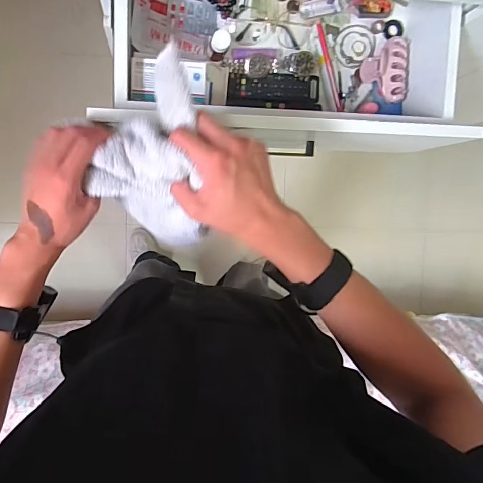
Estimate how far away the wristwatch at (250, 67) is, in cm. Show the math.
Edges: (229, 70), (276, 59)
True span across the line of sight ~ 7.8 cm
Apparent span = sqrt((276 - 229)**2 + (70 - 59)**2) = 48 px
Focal length ~ 390 px
Depth = focal length * true span / apparent span = 390 * 7.8 / 48 = 63.4 cm
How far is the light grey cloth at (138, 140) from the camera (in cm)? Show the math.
Edges: (169, 41), (188, 245)
True span across the line of sight ~ 21.9 cm
Apparent span = sqrt((188 - 169)**2 + (245 - 41)**2) = 205 px
Depth = focal length * true span / apparent span = 390 * 21.9 / 205 = 41.7 cm
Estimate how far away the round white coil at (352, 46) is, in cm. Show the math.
Edges: (354, 24), (354, 68)
True span across the line of sight ~ 7.4 cm
Apparent span = 68 - 24 = 44 px
Depth = focal length * true span / apparent span = 390 * 7.4 / 44 = 65.6 cm
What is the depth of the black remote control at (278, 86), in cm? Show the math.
Edges: (227, 87), (319, 88)
True span across the line of sight ~ 15.2 cm
Apparent span = sqrt((319 - 227)**2 + (88 - 87)**2) = 92 px
Depth = focal length * true span / apparent span = 390 * 15.2 / 92 = 64.4 cm
